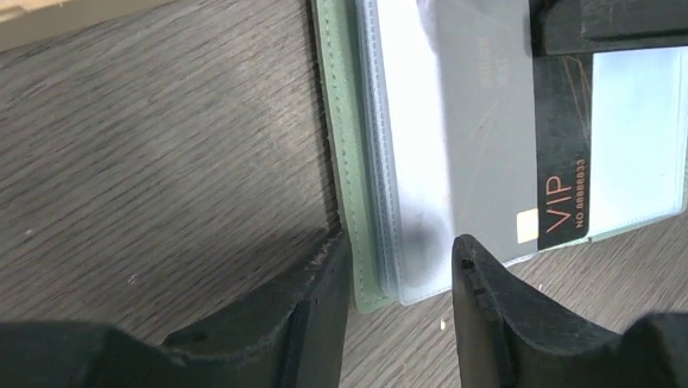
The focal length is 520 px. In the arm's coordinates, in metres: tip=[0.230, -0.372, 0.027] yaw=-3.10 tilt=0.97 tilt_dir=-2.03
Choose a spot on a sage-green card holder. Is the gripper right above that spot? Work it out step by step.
Sage-green card holder: at (335, 70)
Where the gripper would land: (396, 241)
Offset right in the image ~ -0.016 m
Offset up in the image ~ 0.048 m
Image right, in the arm's axes = (cos(yaw), sin(yaw)) = (cos(-3.10), sin(-3.10)) = (-0.999, -0.042)
Image up, in the arm's axes = (-sin(yaw), cos(yaw)) = (0.042, -0.999)
Move = offset right * image right + offset up * image up = -0.016 * (-0.999, -0.042) + 0.048 * (0.042, -0.999) = (0.018, -0.047) m
Target = tip + move = (0.230, -0.372) + (0.018, -0.047) = (0.248, -0.419) m
Distance to move = sqrt(0.018**2 + (-0.047)**2) = 0.050 m
Lined up (within 0.02 m)? 0.050 >= 0.02, so no
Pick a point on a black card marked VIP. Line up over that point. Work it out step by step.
Black card marked VIP: at (486, 119)
Where the gripper would land: (396, 241)
Offset right in the image ~ 0.028 m
Offset up in the image ~ 0.036 m
Image right, in the arm's axes = (cos(yaw), sin(yaw)) = (cos(-3.10), sin(-3.10)) = (-0.999, -0.042)
Image up, in the arm's axes = (-sin(yaw), cos(yaw)) = (0.042, -0.999)
Move = offset right * image right + offset up * image up = 0.028 * (-0.999, -0.042) + 0.036 * (0.042, -0.999) = (-0.026, -0.037) m
Target = tip + move = (0.230, -0.372) + (-0.026, -0.037) = (0.204, -0.409) m
Distance to move = sqrt((-0.026)**2 + (-0.037)**2) = 0.045 m
Already lined up (within 0.02 m)? 0.045 >= 0.02, so no
